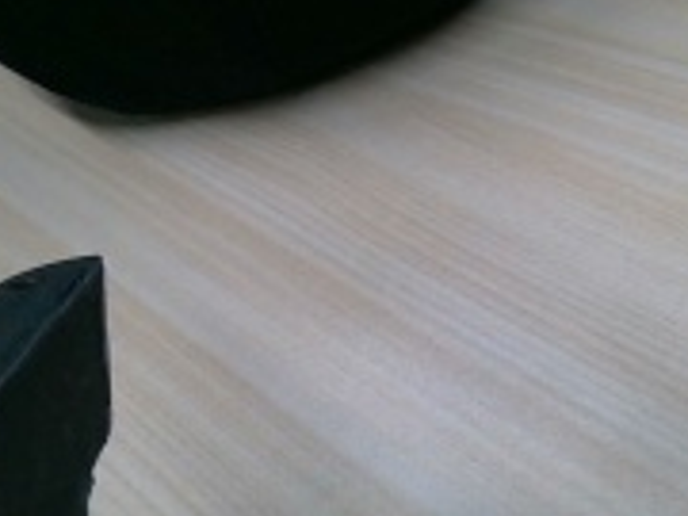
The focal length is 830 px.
What is the direct line distance between the surface at column 640, row 78 and the surface at column 452, row 105, in mm?
43
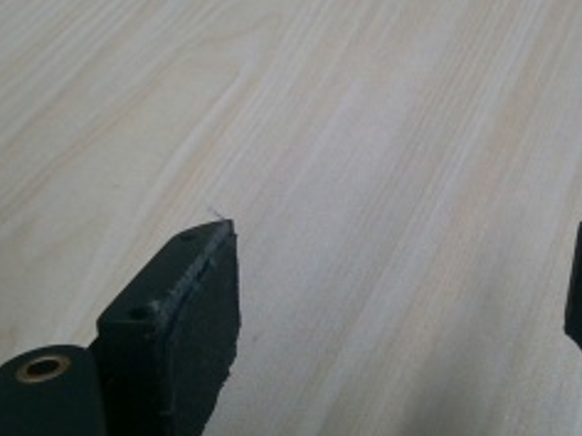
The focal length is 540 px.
What is the direct line distance between the surface at column 400, row 294 and the surface at column 494, row 321, in mm?
27
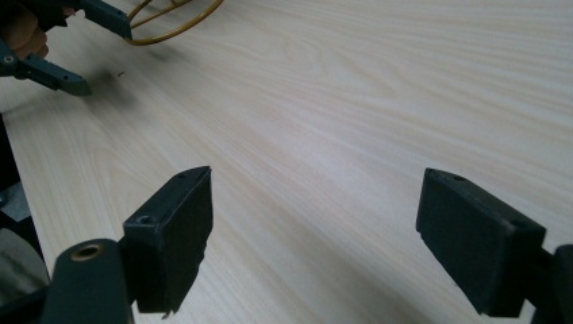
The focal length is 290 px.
What is the direct line distance between the surface at column 25, row 124 and the surface at column 238, row 119, in mm?
285
